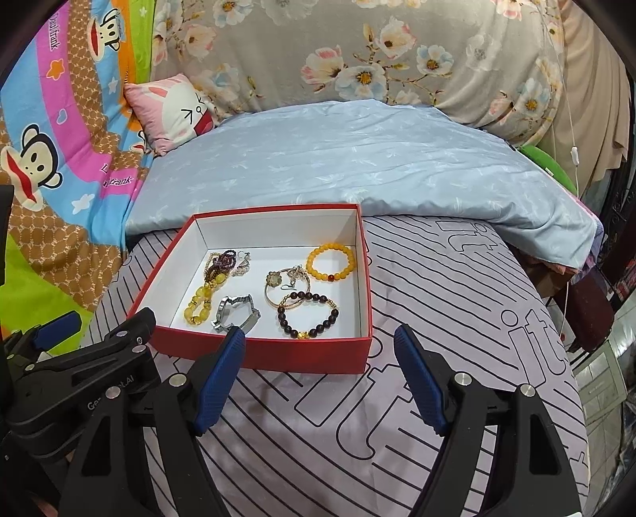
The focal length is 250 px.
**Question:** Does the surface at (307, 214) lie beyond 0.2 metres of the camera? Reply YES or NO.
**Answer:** YES

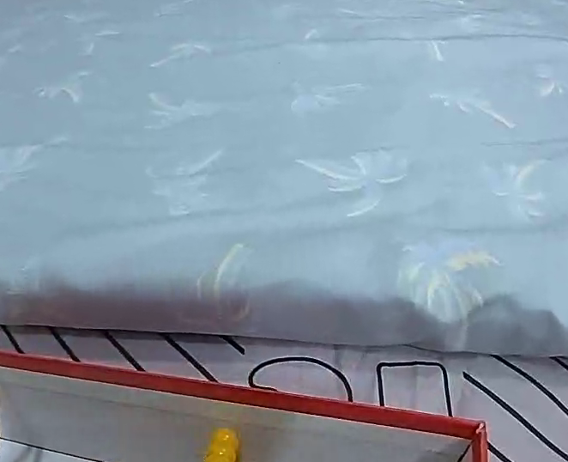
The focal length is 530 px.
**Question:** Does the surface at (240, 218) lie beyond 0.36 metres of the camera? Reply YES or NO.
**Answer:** NO

